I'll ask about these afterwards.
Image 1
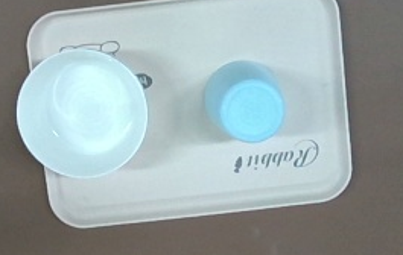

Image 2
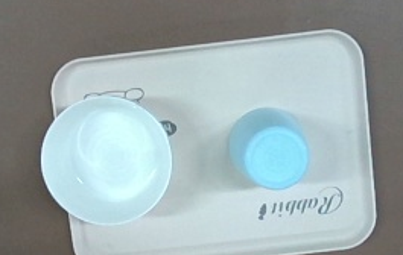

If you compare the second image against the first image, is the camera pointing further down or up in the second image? Up.
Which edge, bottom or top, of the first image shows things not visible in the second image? Bottom.
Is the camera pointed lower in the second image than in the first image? No.
